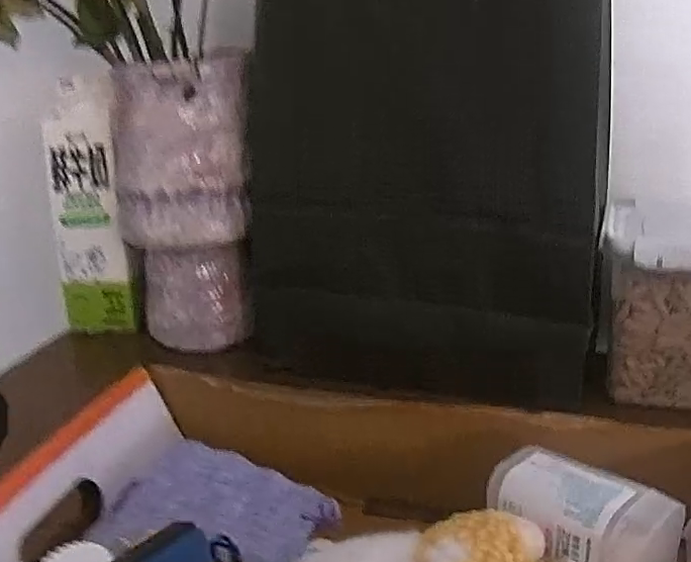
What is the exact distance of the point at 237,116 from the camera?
574 millimetres

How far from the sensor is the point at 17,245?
835 mm

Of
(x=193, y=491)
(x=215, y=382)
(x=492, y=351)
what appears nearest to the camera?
(x=193, y=491)

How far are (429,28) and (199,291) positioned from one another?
0.931 feet

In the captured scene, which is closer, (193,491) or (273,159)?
(193,491)

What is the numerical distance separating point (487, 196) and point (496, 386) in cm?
13.6

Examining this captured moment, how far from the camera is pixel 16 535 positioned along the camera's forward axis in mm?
312

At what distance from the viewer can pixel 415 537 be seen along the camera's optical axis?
30.5cm

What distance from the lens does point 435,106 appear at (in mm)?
491

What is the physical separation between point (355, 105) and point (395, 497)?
0.878ft

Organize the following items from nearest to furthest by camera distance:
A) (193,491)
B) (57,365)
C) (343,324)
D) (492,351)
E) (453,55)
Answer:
(193,491)
(453,55)
(492,351)
(343,324)
(57,365)

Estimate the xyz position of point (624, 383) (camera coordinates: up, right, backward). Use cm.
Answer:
(-7.0, 19.4, -49.5)

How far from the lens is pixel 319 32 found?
51.2 centimetres

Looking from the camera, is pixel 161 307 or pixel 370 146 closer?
pixel 370 146

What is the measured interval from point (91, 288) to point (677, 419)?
1.680ft

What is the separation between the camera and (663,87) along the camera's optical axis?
0.524m

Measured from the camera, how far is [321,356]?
578mm

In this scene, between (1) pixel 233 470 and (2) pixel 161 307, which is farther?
(2) pixel 161 307

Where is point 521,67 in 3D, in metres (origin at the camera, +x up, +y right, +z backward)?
(0.137, 0.108, -0.455)

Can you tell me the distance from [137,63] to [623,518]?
47.1 cm

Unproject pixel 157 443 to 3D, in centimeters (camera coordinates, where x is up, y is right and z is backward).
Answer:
(-9.1, -11.0, -41.7)

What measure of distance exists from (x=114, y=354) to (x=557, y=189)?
1.304ft

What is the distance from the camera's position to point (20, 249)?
0.833 metres
